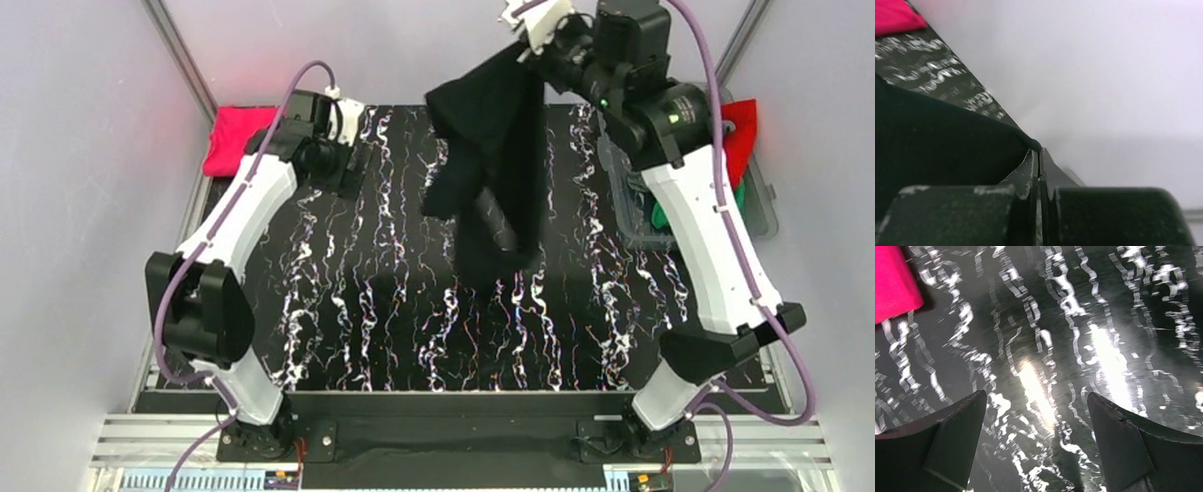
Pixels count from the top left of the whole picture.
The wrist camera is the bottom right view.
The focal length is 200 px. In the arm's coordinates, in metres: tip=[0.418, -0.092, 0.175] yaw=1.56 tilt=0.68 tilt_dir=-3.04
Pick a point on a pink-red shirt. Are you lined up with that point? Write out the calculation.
Pink-red shirt: pixel (893, 282)
Going straight down, the gripper lands at: (1047, 363)
Gap right in the picture ≈ -0.212 m
Gap up in the picture ≈ 0.113 m
Picture right, in the arm's axes = (cos(yaw), sin(yaw)) = (cos(1.56), sin(1.56)) = (0.011, 1.000)
Picture up, in the arm's axes = (-sin(yaw), cos(yaw)) = (-1.000, 0.011)
Move = gap right * picture right + gap up * picture up = -0.212 * (0.011, 1.000) + 0.113 * (-1.000, 0.011) = (-0.115, -0.211) m
Target = tip + move = (0.418, -0.092) + (-0.115, -0.211) = (0.303, -0.303) m
Distance to move = sqrt((-0.115)^2 + (-0.211)^2) = 0.240 m
Lined up (within 0.02 m)? 0.240 >= 0.02, so no
